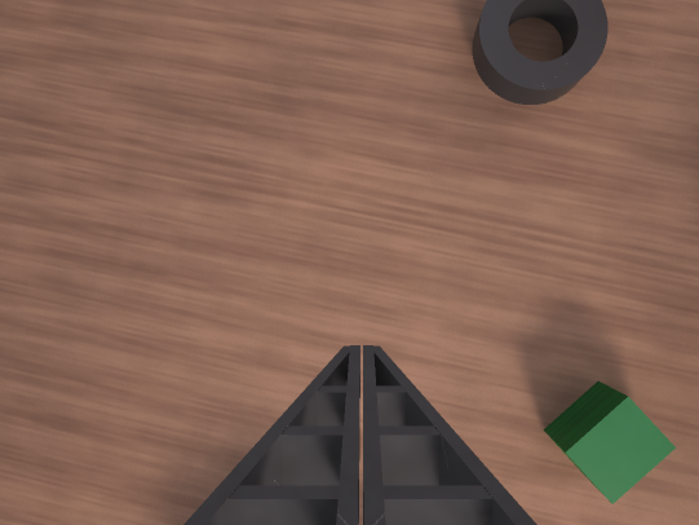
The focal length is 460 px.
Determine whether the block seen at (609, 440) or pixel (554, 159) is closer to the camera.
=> the block seen at (609, 440)
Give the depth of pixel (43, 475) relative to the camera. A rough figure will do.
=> 24 cm
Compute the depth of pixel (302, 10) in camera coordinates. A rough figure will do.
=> 24 cm
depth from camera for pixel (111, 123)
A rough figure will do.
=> 25 cm
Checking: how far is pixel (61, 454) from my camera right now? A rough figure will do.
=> 24 cm
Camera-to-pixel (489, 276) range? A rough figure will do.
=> 23 cm
